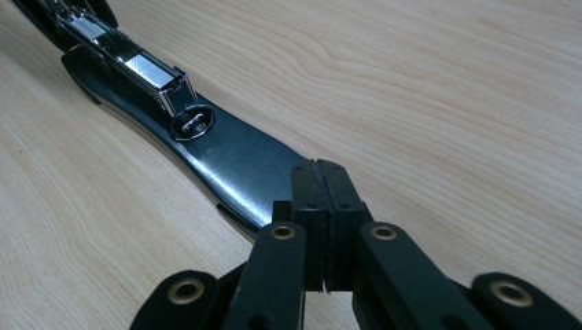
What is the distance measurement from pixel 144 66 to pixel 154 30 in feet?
0.394

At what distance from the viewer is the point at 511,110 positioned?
7.31 inches

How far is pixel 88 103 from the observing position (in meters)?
0.213

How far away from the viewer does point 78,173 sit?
18.1cm

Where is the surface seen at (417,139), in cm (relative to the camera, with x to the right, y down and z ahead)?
(7.7, -1.6, 17.8)

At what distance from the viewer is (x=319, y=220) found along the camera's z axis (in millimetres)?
69

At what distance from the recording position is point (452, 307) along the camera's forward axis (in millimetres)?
46

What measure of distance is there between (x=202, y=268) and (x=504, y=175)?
16.7cm

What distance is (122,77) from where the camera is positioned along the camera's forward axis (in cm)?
19.1

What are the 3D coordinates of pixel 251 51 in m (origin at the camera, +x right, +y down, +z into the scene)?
(-0.030, -0.090, 0.234)

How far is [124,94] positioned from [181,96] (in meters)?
0.061

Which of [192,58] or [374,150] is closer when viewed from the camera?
[374,150]

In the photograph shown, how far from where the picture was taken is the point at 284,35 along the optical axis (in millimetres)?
242

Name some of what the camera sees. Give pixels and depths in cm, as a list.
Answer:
- metal staple channel [131, 65]: 16.6 cm

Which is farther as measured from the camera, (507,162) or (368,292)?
(507,162)

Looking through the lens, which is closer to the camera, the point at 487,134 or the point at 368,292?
the point at 368,292

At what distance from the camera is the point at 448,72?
20.8 centimetres

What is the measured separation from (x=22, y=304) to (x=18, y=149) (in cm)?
10.6
